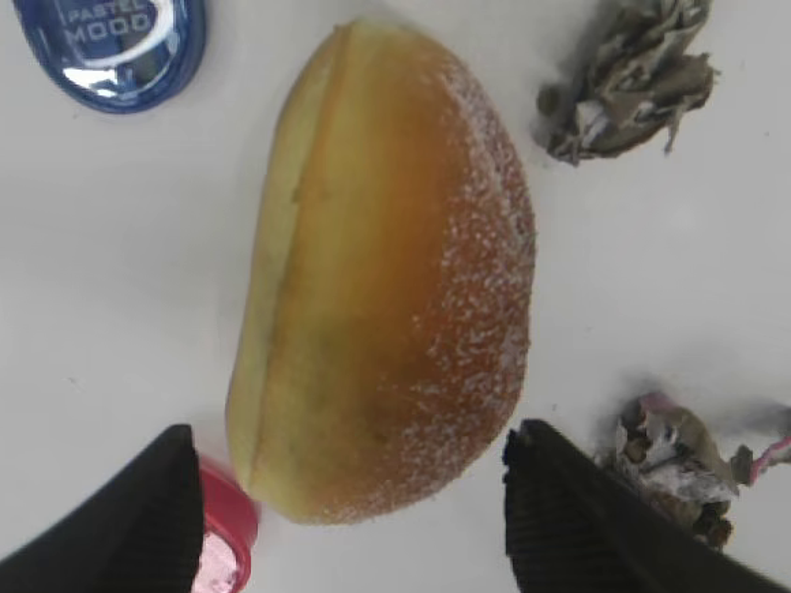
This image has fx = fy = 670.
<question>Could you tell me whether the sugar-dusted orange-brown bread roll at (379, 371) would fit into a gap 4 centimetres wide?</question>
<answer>no</answer>
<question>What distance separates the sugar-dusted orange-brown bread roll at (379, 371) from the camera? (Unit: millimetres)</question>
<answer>126 millimetres</answer>
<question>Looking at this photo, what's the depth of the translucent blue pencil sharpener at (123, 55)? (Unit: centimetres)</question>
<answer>14.4 centimetres</answer>
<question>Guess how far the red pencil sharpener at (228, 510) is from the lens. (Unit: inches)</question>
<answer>7.9 inches</answer>
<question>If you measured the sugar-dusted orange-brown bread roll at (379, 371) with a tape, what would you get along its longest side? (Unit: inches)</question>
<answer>4.1 inches</answer>
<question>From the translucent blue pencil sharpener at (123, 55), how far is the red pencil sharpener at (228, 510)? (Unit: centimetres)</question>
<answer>12.8 centimetres</answer>
